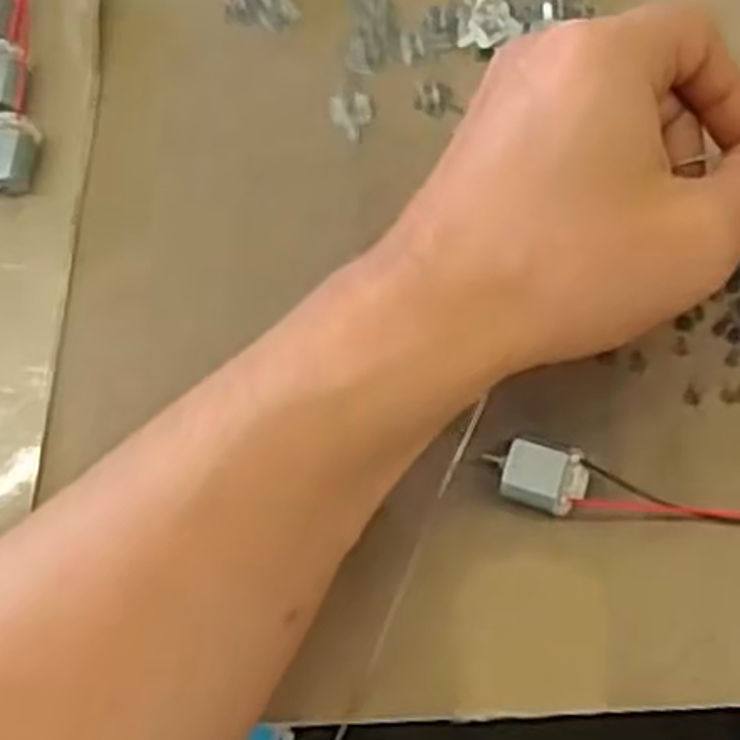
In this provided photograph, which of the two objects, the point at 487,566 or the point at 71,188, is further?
the point at 71,188

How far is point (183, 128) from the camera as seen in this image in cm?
35.0

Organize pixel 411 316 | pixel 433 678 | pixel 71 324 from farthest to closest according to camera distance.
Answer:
pixel 71 324
pixel 433 678
pixel 411 316

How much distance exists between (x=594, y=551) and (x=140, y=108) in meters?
0.200

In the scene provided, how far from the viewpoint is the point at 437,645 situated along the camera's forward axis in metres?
0.319

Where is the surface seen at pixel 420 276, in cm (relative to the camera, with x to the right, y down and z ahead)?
(1.2, -2.3, 26.2)

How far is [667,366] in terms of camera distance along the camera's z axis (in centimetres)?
32.7

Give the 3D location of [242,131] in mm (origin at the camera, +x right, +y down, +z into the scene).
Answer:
(-42, -78, 353)

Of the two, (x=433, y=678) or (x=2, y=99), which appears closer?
(x=433, y=678)

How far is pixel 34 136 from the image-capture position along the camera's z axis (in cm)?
35.6

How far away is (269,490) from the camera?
26.3cm

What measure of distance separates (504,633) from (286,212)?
0.479 feet

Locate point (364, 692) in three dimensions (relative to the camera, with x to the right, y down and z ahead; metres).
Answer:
(0.000, 0.089, 0.320)

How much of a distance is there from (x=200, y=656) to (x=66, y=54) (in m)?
0.211

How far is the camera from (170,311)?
341 mm

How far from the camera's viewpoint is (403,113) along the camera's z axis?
1.165 feet

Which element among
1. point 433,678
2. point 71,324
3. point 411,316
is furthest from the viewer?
point 71,324

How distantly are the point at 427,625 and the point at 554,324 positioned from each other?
108 millimetres

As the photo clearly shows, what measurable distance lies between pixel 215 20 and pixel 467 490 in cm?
17.9

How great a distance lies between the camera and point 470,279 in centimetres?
25.7

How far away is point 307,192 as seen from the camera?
0.353 meters

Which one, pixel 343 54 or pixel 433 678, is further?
pixel 343 54

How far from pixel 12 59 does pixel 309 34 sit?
0.317ft
